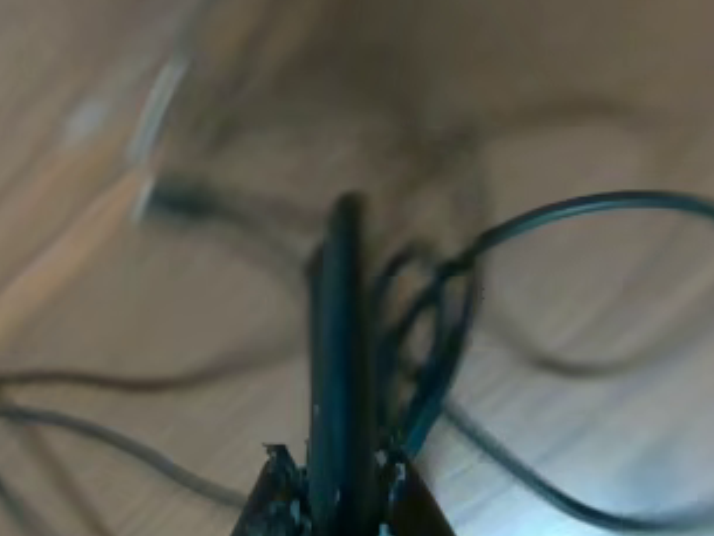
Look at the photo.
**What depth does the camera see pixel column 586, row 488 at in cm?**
~25.3 cm

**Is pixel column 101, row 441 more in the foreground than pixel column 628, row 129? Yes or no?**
no

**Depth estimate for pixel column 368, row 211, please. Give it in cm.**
~26.7 cm

